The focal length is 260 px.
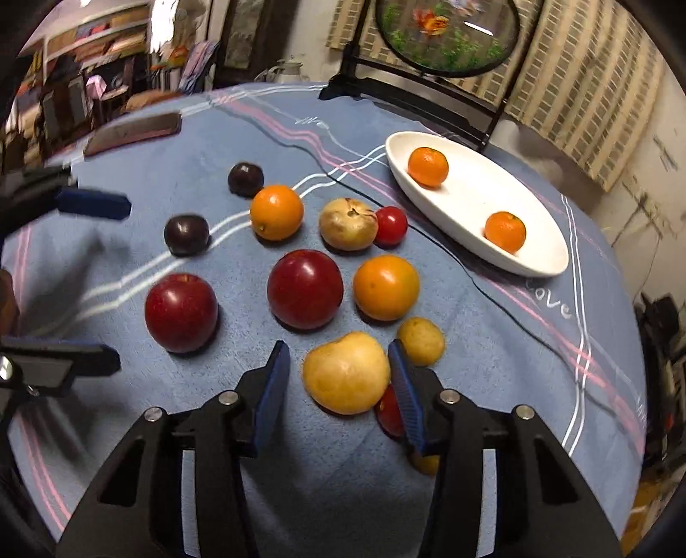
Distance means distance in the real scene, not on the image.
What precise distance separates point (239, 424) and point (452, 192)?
1.000 ft

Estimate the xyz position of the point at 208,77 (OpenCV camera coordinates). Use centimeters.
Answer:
(-98.5, -151.9, 134.8)

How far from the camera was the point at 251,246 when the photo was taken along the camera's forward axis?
6.74 inches

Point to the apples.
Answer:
(305, 289)

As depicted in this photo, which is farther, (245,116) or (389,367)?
(245,116)

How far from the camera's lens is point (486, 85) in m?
0.655

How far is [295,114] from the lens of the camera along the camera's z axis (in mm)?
353

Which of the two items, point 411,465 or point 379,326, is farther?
point 379,326

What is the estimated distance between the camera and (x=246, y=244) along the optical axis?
17.1 centimetres

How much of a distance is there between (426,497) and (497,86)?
1.112m

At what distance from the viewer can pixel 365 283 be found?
142 mm

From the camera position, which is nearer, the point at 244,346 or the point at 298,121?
the point at 244,346

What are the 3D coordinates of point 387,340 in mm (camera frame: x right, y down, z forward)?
(28, 35, 150)

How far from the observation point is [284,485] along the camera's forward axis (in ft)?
0.292

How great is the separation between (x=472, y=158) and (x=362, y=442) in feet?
1.288

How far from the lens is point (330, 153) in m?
0.281

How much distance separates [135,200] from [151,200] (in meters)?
0.020

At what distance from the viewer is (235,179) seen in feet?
0.635
